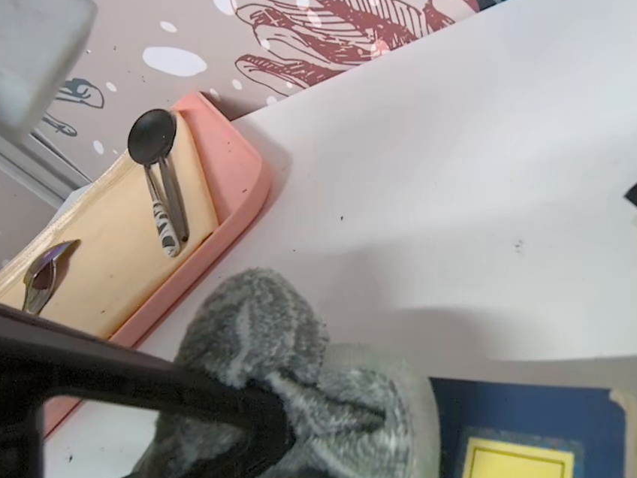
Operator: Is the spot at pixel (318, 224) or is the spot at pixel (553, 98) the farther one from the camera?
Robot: The spot at pixel (318, 224).
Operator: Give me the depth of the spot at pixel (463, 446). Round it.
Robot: 12 cm.
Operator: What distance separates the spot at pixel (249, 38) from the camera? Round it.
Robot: 36 cm.
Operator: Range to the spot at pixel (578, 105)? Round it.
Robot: 19 cm.
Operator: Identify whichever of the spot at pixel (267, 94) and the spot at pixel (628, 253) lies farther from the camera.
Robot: The spot at pixel (267, 94).
